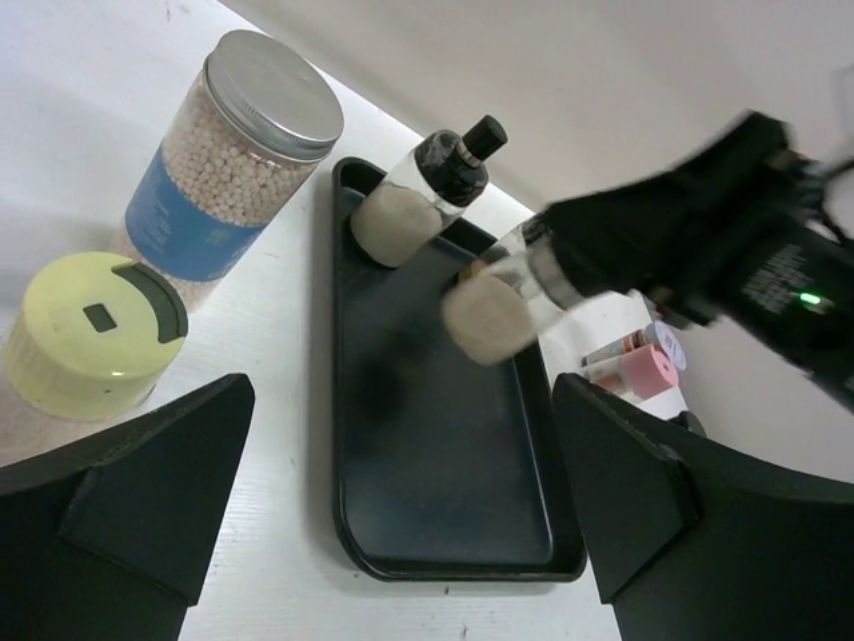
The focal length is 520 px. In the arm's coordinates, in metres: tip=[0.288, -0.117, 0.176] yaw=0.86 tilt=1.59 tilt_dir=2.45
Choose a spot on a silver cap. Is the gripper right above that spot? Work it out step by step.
Silver cap: pixel (271, 94)
Spot straight below the gripper: (178, 536)
Gap right in the picture: about -0.061 m, after correcting for the viewing angle (in raw pixels, the point is right of the landing spot)
Gap up in the picture: about 0.118 m
Picture right, in the arm's axes = (cos(yaw), sin(yaw)) = (cos(0.86), sin(0.86)) = (0.652, 0.758)
Picture up, in the arm's axes = (-sin(yaw), cos(yaw)) = (-0.758, 0.652)
Move = gap right * picture right + gap up * picture up = -0.061 * (0.652, 0.758) + 0.118 * (-0.758, 0.652) = (-0.129, 0.031) m
Goal = tip + move = (0.288, -0.117) + (-0.129, 0.031) = (0.159, -0.086) m
Length of the move = sqrt((-0.129)^2 + 0.031^2) = 0.133 m
Lined up (within 0.02 m)? 0.133 >= 0.02, so no
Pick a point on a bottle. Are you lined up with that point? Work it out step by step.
Bottle: pixel (441, 176)
Spot straight below the gripper: (178, 536)
Gap right in the picture: about 0.075 m
Gap up in the picture: about 0.247 m
Picture right, in the arm's axes = (cos(yaw), sin(yaw)) = (cos(0.86), sin(0.86)) = (0.652, 0.758)
Picture up, in the arm's axes = (-sin(yaw), cos(yaw)) = (-0.758, 0.652)
Move = gap right * picture right + gap up * picture up = 0.075 * (0.652, 0.758) + 0.247 * (-0.758, 0.652) = (-0.138, 0.218) m
Goal = tip + move = (0.288, -0.117) + (-0.138, 0.218) = (0.150, 0.101) m
Length of the move = sqrt((-0.138)^2 + 0.218^2) = 0.258 m
Lined up (within 0.02 m)? 0.258 >= 0.02, so no
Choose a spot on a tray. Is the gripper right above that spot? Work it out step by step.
Tray: pixel (451, 480)
Spot straight below the gripper: (178, 536)
Gap right in the picture: about 0.178 m
Gap up in the picture: about 0.082 m
Picture right, in the arm's axes = (cos(yaw), sin(yaw)) = (cos(0.86), sin(0.86)) = (0.652, 0.758)
Picture up, in the arm's axes = (-sin(yaw), cos(yaw)) = (-0.758, 0.652)
Move = gap right * picture right + gap up * picture up = 0.178 * (0.652, 0.758) + 0.082 * (-0.758, 0.652) = (0.054, 0.188) m
Goal = tip + move = (0.288, -0.117) + (0.054, 0.188) = (0.342, 0.071) m
Length of the move = sqrt(0.054^2 + 0.188^2) = 0.196 m
Lined up (within 0.02 m)? 0.196 >= 0.02, so no
